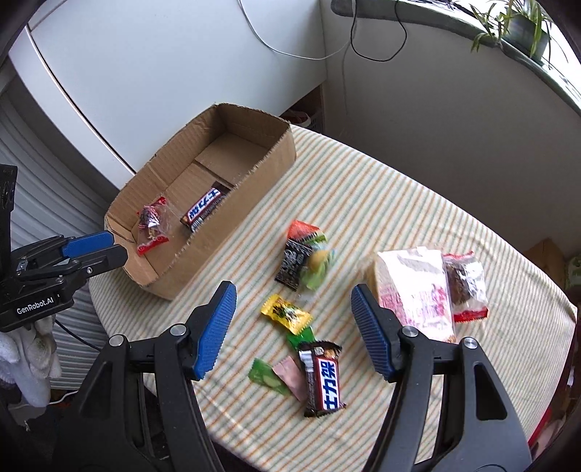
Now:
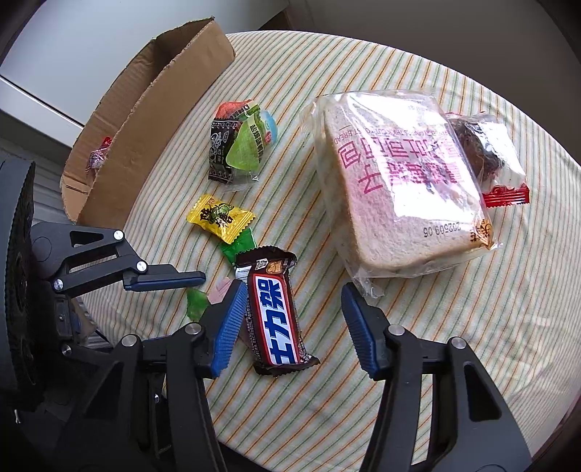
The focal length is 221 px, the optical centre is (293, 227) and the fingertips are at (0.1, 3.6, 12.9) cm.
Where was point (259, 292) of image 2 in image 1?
[321, 369]
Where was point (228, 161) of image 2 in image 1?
[302, 279]
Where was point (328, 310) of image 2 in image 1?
[353, 378]
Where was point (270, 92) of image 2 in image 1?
[327, 216]
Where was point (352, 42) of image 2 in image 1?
[392, 175]
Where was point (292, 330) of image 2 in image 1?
[337, 389]
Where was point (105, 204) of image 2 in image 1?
[174, 277]
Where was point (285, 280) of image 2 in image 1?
[337, 362]
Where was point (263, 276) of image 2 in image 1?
[324, 359]
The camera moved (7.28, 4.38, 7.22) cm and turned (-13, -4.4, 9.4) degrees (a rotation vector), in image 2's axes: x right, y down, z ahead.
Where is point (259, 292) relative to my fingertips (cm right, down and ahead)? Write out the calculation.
Match in image 1: (321, 369)
Lens distortion: too large to triangulate
Depth by eye: about 11.5 cm
Right of the camera: about -1.9 cm
Down from the camera: about 3.5 cm
Offset = (right, down, depth) - fingertips = (-1.9, 3.5, 11.5) - (0.1, 3.6, 12.9) = (-2.0, -0.1, -1.4) cm
Between the fingers? yes
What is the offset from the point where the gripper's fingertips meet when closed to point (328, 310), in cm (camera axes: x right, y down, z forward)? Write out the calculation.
Match in image 1: (353, 378)
Lens distortion: too large to triangulate
Depth by eye: about 12.7 cm
Right of the camera: about 2.1 cm
Down from the camera: about 5.0 cm
Offset = (right, down, depth) - fingertips = (2.1, 5.0, 12.7) - (0.1, 3.6, 12.9) = (2.0, 1.4, -0.2) cm
Between the fingers? maybe
